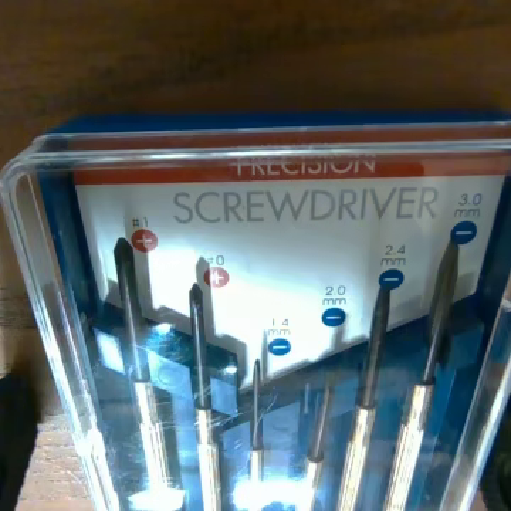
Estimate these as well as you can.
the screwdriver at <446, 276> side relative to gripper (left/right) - Right
